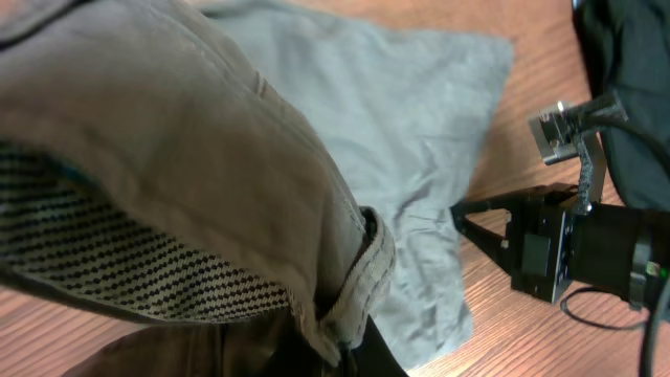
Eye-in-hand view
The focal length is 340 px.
- Which is nearest the camera out of pixel 351,41 and pixel 603,111?
- pixel 603,111
- How far apart are pixel 313,323 and pixel 644,117 in real space, point to point, in mm? A rough figure will do. Say it as you would aloud.
- four hundred twenty-nine millimetres
- Length of the straight line joining pixel 588,65 and pixel 603,111, in mm? A rough figure will do. Say it as you would aloud.
- one hundred eighty-two millimetres
- Find the depth of pixel 313,323. Answer in mm. A rough figure will do. Say it as you would aloud.
- seventy-four millimetres
